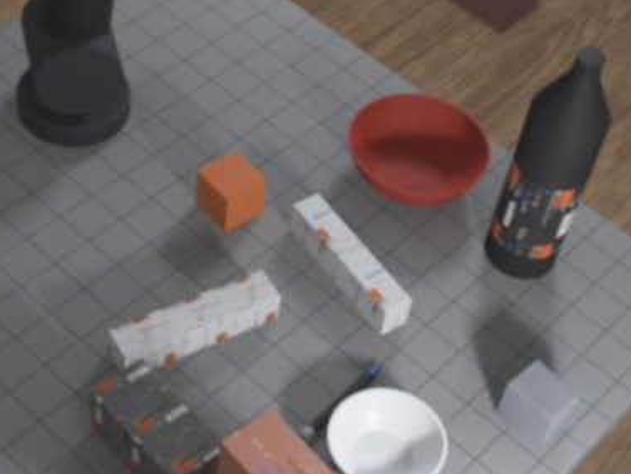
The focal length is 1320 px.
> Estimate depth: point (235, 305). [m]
1.44 meters
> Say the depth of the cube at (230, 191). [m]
1.52 meters
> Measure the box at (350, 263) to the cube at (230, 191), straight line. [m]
0.16 meters
